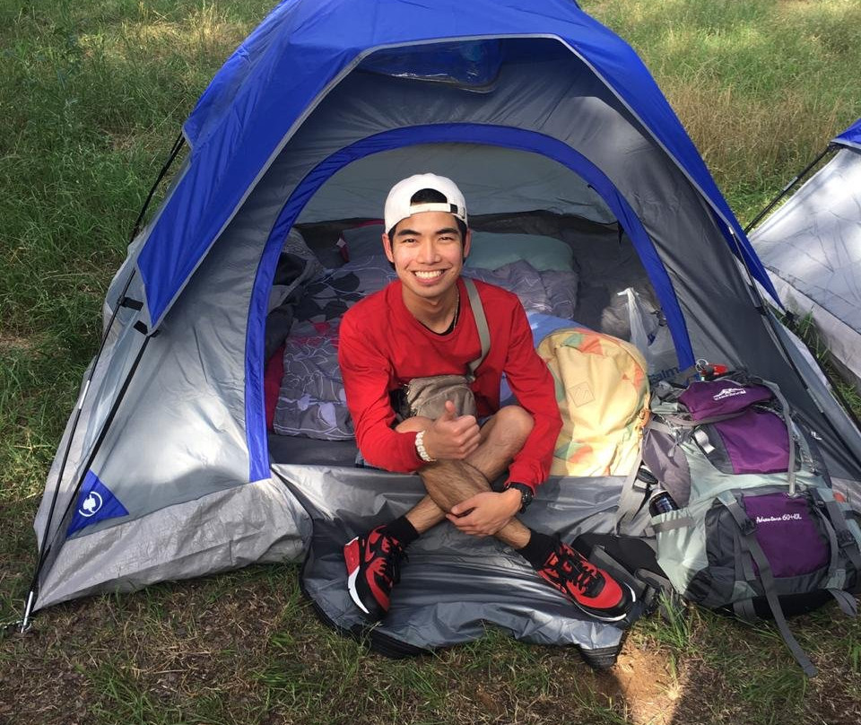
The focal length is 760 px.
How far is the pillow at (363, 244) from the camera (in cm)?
415.2
